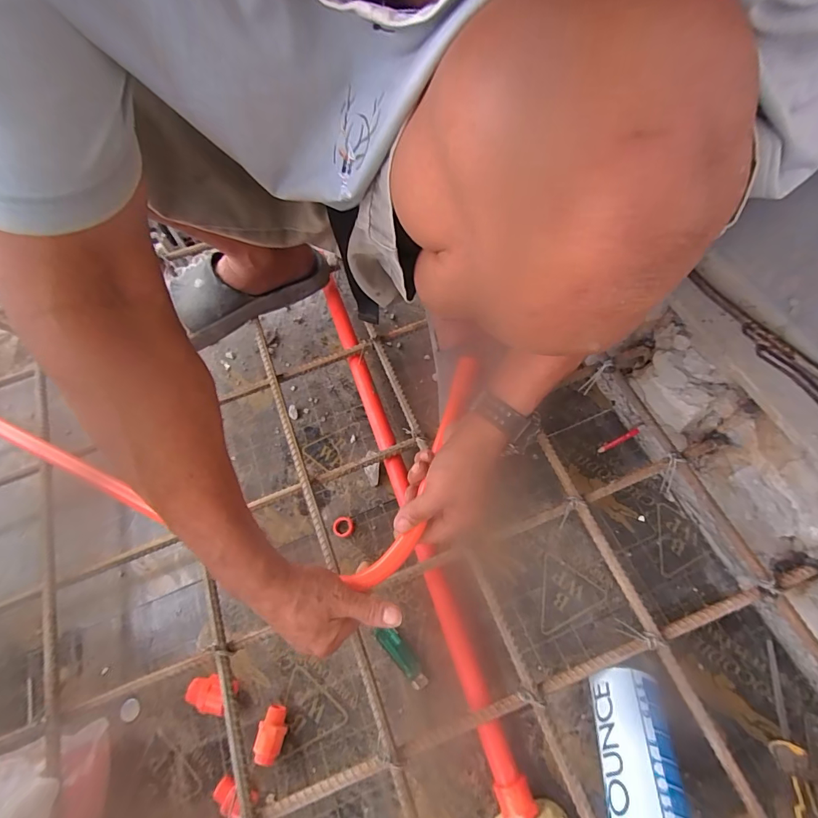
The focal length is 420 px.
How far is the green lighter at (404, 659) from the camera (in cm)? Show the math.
Edge pixels: (379, 628), (425, 687)
Actual size ≈ 8.6 cm
Size in pixels = √((425 - 379)² + (687 - 628)²) = 75 px
Depth = focal length · actual size / size in pixels = 420 · 8.6 / 75 = 48.2 cm
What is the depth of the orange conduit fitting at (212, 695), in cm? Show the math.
Edge pixels: (218, 675), (197, 712)
Actual size ≈ 4.7 cm
Size in pixels = √((218 - 197)² + (712 - 675)²) = 43 px
Depth = focal length · actual size / size in pixels = 420 · 4.7 / 43 = 45.9 cm
